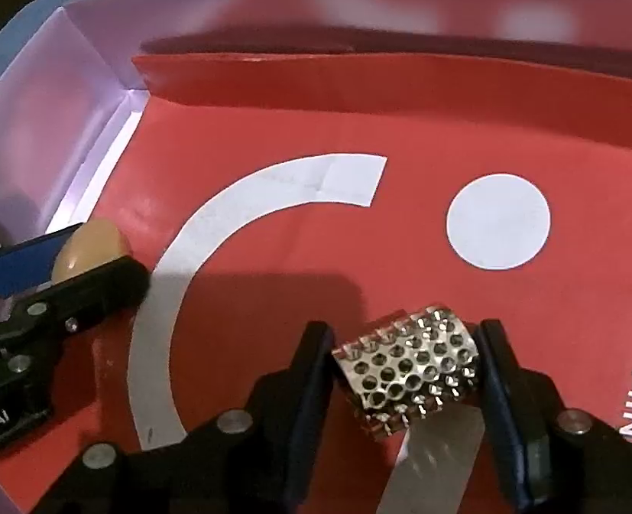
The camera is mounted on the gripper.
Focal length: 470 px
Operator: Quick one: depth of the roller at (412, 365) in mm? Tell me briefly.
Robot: I'd estimate 106 mm.
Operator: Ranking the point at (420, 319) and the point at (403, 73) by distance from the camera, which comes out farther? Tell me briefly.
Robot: The point at (403, 73) is the farther one.
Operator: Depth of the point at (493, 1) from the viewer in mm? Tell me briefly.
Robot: I'd say 111 mm.
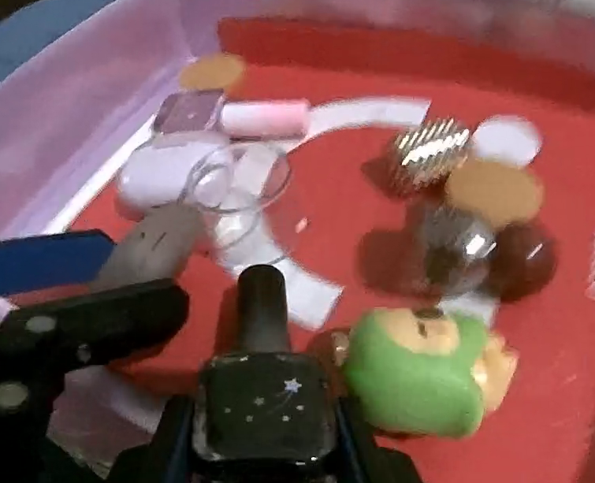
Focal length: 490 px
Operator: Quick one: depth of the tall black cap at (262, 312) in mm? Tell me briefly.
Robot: I'd estimate 143 mm.
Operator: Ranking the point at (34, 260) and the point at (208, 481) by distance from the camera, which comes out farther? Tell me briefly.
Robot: The point at (34, 260) is the farther one.
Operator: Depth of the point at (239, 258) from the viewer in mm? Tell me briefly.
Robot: I'd say 186 mm.
